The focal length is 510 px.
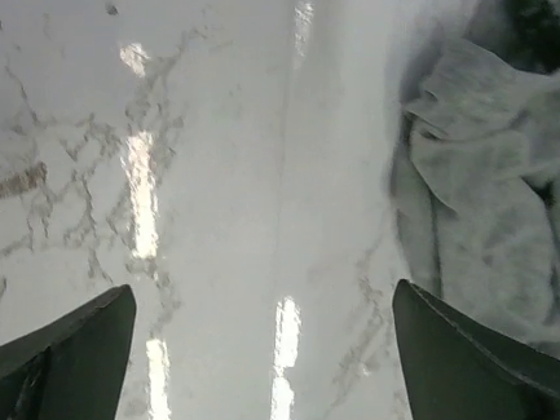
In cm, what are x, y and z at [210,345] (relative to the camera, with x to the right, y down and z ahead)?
(-3.7, 7.1, 26.1)

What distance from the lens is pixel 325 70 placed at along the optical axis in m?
0.228

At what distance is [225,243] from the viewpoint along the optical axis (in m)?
0.239

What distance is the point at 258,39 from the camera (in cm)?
20.6

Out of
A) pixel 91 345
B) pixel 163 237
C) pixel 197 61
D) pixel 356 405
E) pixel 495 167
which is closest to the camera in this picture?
pixel 91 345

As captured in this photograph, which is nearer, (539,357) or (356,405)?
(539,357)

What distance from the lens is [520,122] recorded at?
27.8 centimetres

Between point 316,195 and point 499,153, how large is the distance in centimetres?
10.1

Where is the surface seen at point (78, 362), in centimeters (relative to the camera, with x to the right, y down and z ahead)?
(-4.2, 3.2, 10.4)

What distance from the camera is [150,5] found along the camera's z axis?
181 mm

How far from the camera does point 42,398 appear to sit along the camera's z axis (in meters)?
0.087

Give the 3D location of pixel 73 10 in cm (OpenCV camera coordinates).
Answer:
(-6.9, -6.6, 16.9)

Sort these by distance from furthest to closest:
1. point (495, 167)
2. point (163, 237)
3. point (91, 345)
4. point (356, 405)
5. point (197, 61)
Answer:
point (356, 405), point (495, 167), point (163, 237), point (197, 61), point (91, 345)

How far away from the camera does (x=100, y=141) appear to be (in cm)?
19.1

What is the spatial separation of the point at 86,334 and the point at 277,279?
163 mm

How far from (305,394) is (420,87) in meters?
0.199

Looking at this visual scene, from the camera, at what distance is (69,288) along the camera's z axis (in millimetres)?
209

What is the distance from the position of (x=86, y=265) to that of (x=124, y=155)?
5.0cm

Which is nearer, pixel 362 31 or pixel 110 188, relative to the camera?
pixel 110 188

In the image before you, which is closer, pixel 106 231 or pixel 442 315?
pixel 442 315

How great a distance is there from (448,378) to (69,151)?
0.151 m

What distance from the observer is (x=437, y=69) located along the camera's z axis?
231mm

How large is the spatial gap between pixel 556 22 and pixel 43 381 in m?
0.280
